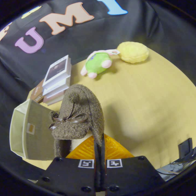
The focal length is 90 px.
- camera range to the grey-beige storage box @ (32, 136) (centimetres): 21.7
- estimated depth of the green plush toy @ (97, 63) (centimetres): 38.8
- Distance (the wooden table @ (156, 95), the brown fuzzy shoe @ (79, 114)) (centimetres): 30.5
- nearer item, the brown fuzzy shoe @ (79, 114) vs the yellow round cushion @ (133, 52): brown fuzzy shoe
